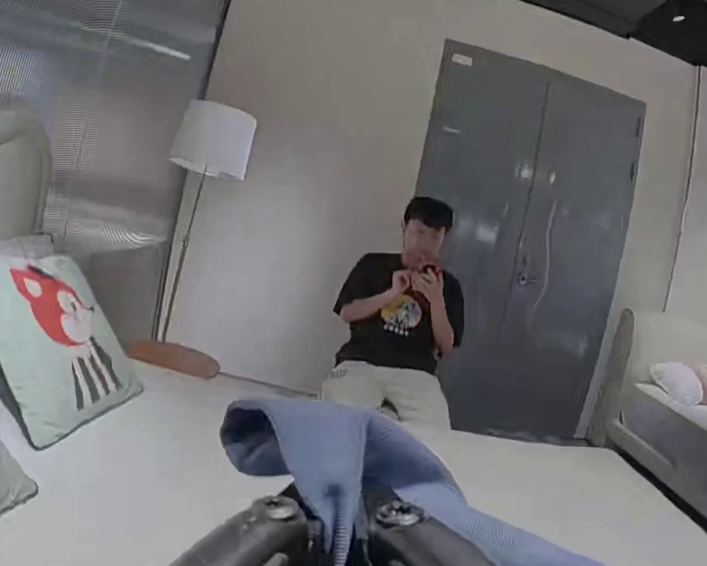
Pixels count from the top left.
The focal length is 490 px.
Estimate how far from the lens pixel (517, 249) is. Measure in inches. 117.0 inches
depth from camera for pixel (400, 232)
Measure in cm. 293.1 centimetres
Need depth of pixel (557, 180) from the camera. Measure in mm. 2929 millimetres
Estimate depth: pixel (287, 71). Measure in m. 2.840 metres
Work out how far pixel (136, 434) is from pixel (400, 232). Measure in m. 2.195 metres
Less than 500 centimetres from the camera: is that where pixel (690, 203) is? Yes
